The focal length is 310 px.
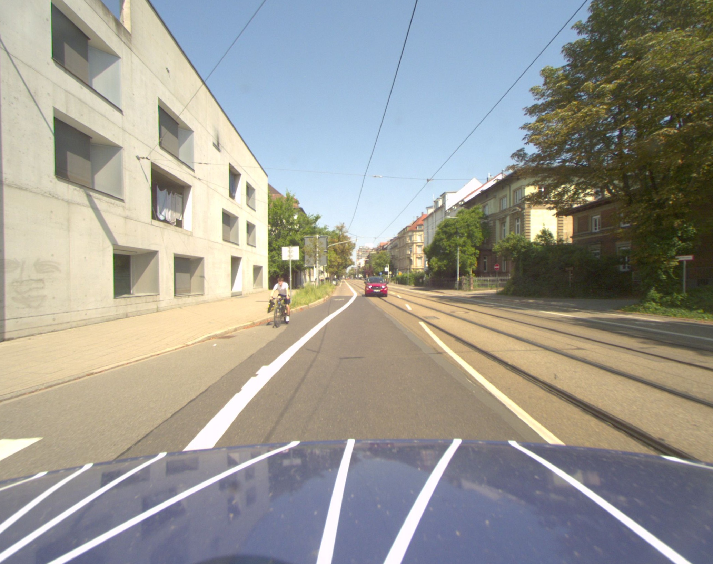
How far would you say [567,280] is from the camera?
2234cm

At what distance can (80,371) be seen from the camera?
6.08 m

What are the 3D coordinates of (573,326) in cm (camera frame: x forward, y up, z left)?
(1003, -139, -682)

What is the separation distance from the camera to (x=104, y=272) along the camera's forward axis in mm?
10577

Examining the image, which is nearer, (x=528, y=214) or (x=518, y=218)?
(x=528, y=214)

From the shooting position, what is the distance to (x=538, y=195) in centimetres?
1584

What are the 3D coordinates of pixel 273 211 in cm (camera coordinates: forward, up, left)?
(3716, 829, 997)

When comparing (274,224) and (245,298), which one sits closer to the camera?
(245,298)

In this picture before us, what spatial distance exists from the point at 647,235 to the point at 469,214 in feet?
87.3

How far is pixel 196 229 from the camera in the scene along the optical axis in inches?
673

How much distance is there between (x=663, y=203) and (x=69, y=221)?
2247 cm

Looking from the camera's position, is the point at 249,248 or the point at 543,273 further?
the point at 249,248

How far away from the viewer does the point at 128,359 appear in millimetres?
6979

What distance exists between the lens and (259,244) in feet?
97.2

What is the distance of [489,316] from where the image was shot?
488 inches

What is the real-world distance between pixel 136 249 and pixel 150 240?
111cm

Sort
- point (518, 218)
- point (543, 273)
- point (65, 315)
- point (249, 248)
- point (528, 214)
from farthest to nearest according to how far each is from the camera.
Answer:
point (518, 218) > point (528, 214) > point (249, 248) > point (543, 273) > point (65, 315)

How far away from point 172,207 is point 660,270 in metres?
22.6

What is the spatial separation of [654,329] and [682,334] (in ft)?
2.74

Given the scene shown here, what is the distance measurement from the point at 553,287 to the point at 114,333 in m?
25.5

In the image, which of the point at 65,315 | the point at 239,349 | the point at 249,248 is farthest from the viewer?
the point at 249,248

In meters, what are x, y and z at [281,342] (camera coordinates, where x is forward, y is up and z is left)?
(8.67, -1.68, 2.10)

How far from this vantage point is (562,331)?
29.4ft
